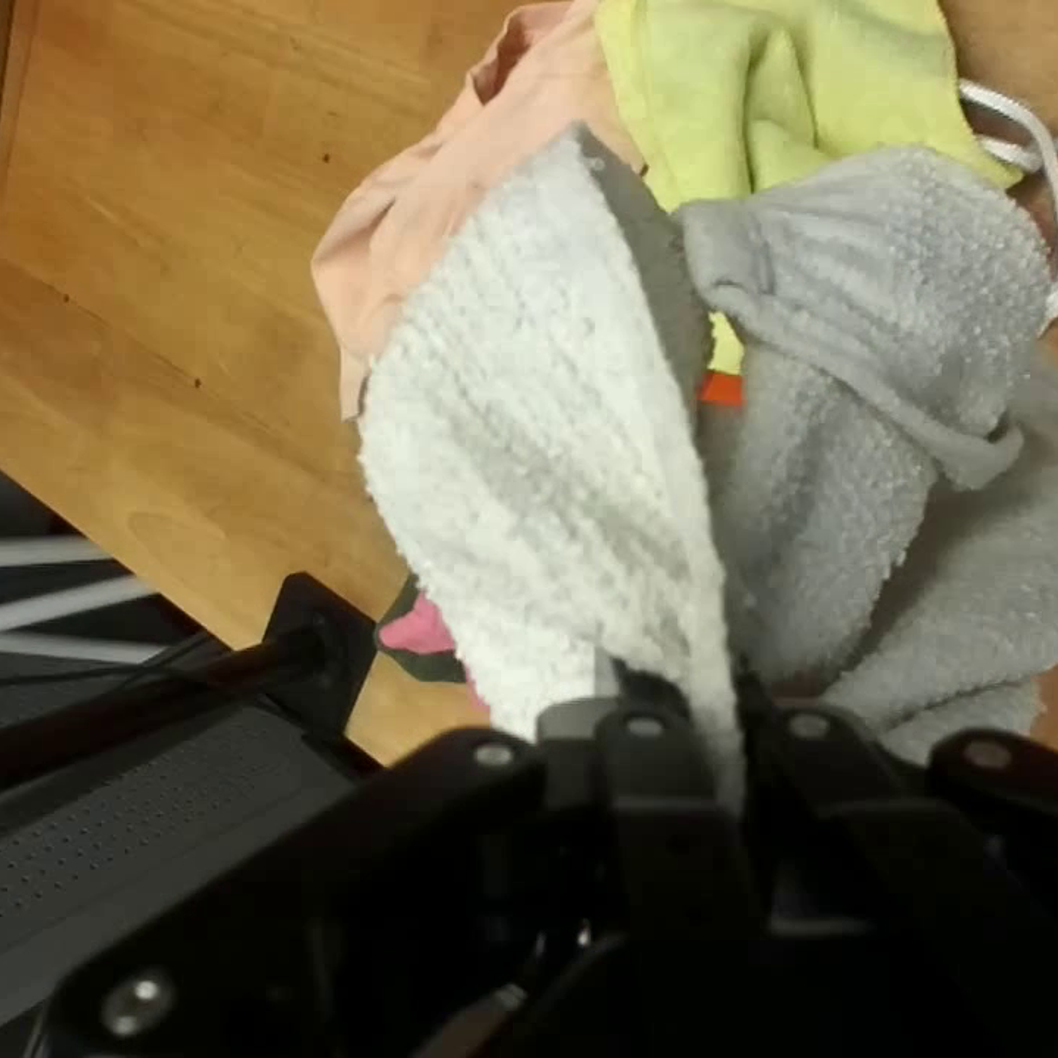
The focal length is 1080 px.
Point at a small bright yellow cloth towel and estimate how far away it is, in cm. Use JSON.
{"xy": [769, 85], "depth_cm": 42.1}
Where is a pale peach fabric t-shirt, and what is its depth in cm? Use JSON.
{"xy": [534, 93], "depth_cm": 49.9}
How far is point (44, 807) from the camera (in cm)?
130.7
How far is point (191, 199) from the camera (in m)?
0.685
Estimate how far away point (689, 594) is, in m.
0.147
